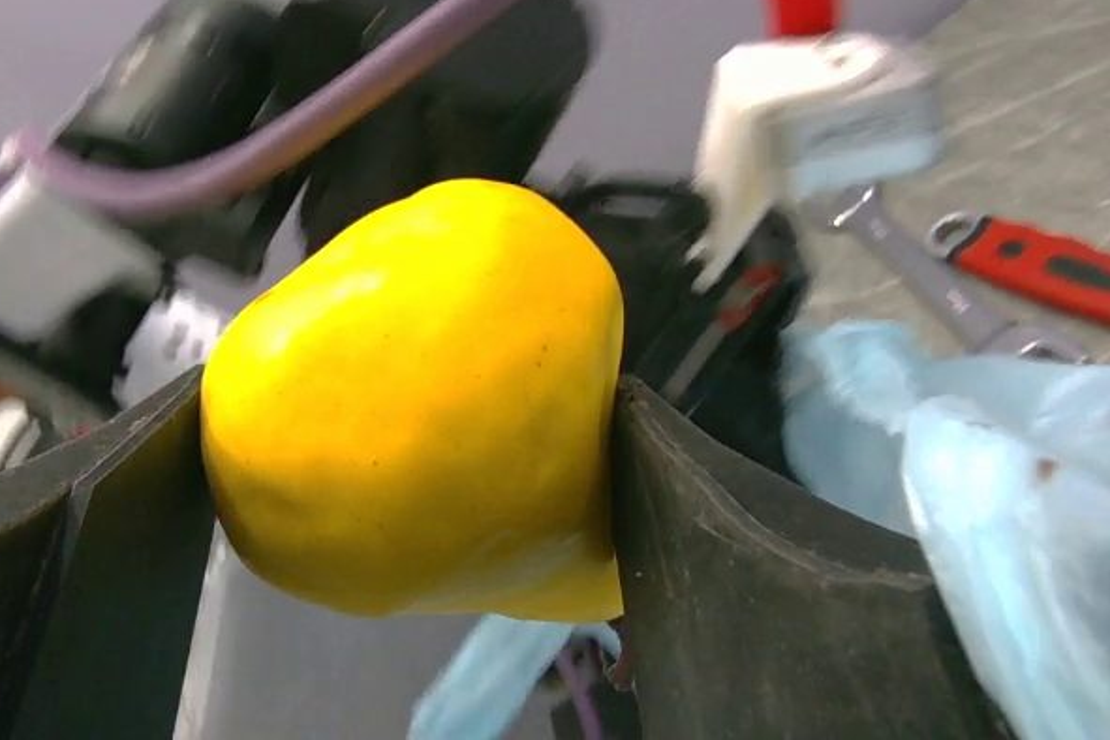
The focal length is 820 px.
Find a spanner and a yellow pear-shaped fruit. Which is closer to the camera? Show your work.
Spanner: pixel (990, 335), depth: about 40.7 cm
Yellow pear-shaped fruit: pixel (410, 374), depth: about 10.4 cm
Depths: 10.4 < 40.7
Closer: yellow pear-shaped fruit
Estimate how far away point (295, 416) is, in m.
0.10
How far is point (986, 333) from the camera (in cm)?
40.9
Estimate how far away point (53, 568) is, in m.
0.08
